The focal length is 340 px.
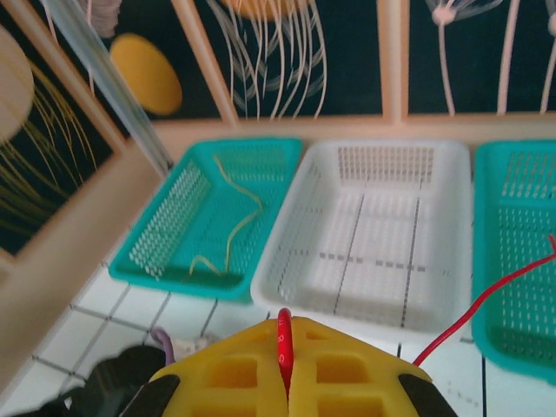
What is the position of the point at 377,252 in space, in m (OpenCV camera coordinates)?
(0.164, 0.066, 0.566)

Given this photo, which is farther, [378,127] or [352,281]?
[378,127]

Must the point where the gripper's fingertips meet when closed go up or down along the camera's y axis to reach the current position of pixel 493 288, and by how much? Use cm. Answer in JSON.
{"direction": "down", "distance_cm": 5.1}

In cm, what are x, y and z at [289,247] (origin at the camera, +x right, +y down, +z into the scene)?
(1.9, 5.5, 54.0)

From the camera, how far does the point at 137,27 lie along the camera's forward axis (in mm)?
661

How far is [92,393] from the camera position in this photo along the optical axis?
0.281 metres

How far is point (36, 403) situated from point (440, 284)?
2.145 ft

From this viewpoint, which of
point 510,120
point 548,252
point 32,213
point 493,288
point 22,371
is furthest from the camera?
point 32,213

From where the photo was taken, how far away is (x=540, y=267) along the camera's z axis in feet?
1.581

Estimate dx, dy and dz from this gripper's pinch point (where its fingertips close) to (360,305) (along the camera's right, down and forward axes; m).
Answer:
(0.121, 0.105, 0.419)

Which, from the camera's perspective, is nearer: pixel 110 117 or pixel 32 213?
pixel 32 213

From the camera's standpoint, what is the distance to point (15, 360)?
615mm

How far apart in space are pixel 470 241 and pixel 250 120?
1.633 ft

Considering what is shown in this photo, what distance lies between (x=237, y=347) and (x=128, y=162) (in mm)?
873

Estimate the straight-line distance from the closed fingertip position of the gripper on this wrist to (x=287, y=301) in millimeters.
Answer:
432

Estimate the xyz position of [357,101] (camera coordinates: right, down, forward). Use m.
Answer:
(0.146, -0.202, 0.625)

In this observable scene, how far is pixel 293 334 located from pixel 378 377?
2.3cm

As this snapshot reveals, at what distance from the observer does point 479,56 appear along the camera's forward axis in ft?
1.641

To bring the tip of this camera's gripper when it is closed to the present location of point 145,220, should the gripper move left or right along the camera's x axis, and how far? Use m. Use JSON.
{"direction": "left", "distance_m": 0.242}

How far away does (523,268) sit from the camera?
1.551 feet

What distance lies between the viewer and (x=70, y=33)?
0.681 metres

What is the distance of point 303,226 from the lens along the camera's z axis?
58.3 cm

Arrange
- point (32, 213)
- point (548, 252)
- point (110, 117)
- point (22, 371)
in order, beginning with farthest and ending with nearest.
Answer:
point (110, 117)
point (32, 213)
point (22, 371)
point (548, 252)

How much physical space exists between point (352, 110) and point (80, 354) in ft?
2.140

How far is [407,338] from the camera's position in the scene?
37.1cm

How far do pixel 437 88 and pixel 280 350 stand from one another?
597 mm
